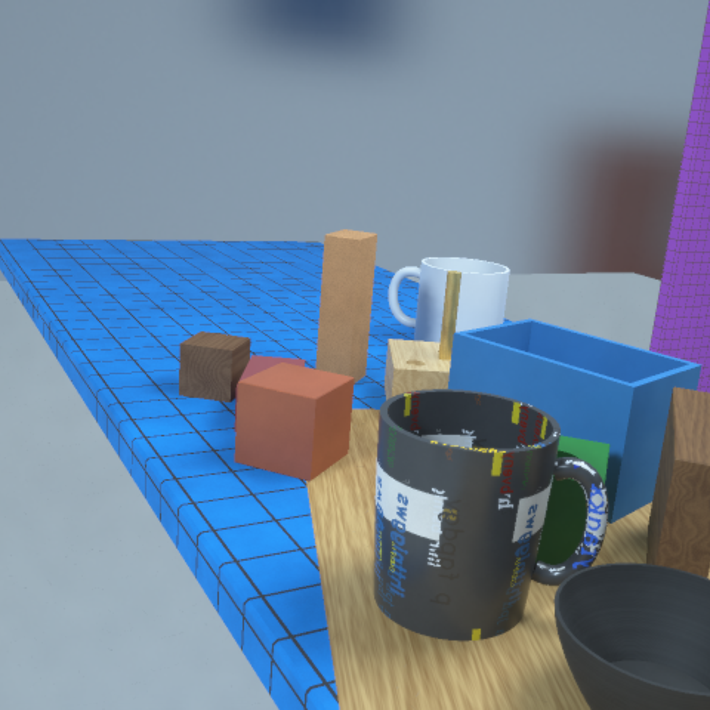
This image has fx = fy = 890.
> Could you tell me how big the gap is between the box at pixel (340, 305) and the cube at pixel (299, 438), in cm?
~13.0 cm
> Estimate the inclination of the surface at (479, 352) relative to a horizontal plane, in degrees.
~90°
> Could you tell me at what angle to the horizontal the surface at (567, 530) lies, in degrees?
~90°
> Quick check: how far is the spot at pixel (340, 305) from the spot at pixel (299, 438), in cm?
~19.9 cm
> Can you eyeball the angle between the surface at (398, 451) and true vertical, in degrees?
~1°
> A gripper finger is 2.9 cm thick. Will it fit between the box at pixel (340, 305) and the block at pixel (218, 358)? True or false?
true
